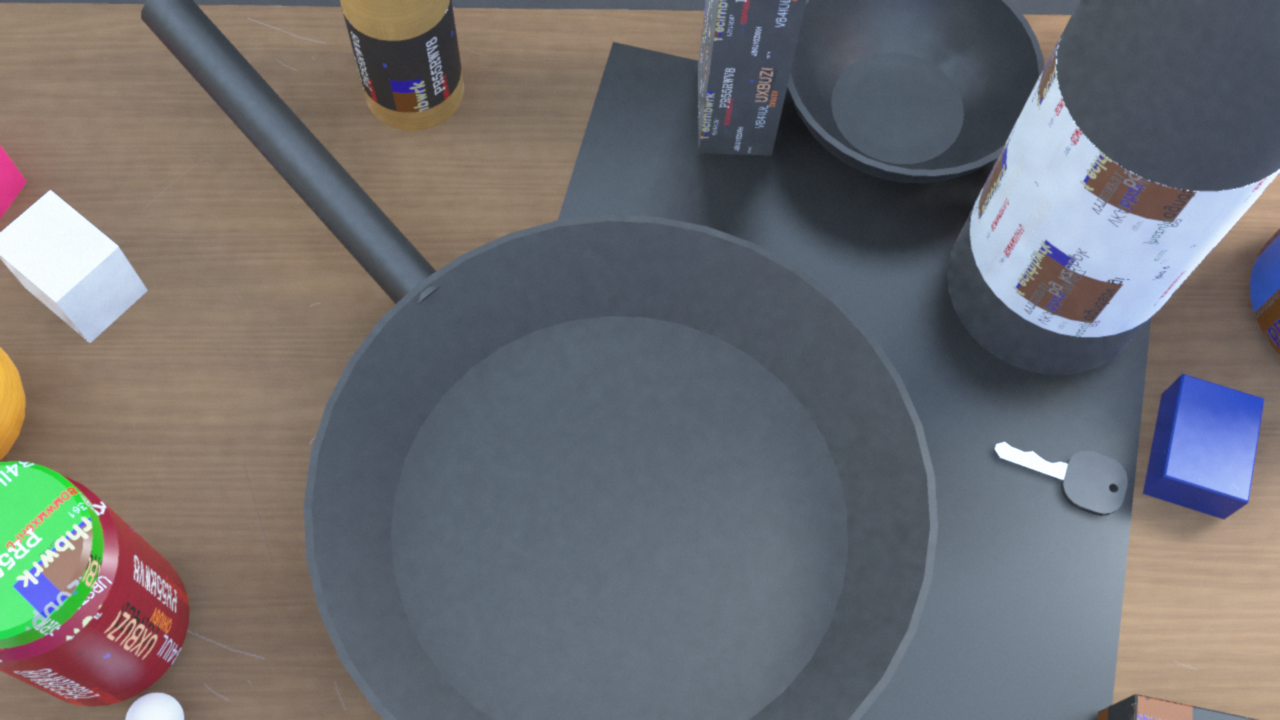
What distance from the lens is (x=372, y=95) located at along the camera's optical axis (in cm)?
61.2

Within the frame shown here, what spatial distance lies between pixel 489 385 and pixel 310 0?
2.289ft

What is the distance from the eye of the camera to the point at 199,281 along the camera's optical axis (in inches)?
23.36

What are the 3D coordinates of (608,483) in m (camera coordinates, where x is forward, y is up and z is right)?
(0.558, -0.051, -0.013)

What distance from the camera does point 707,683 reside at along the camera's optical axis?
52.6cm

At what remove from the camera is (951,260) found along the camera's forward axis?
0.602m

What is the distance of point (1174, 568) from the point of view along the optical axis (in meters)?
0.556

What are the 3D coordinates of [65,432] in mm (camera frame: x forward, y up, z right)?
(563, -30, -239)

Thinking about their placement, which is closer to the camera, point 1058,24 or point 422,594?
point 422,594

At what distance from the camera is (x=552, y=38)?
65.2 centimetres

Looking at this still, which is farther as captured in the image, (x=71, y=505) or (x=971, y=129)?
(x=971, y=129)

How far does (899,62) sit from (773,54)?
11.4cm

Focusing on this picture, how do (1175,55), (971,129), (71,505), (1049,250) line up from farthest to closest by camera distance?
1. (971,129)
2. (1049,250)
3. (71,505)
4. (1175,55)

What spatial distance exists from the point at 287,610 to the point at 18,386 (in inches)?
5.47

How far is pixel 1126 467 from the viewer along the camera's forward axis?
57.2 centimetres

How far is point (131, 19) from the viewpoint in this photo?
64.8cm

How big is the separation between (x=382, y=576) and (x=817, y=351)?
198mm
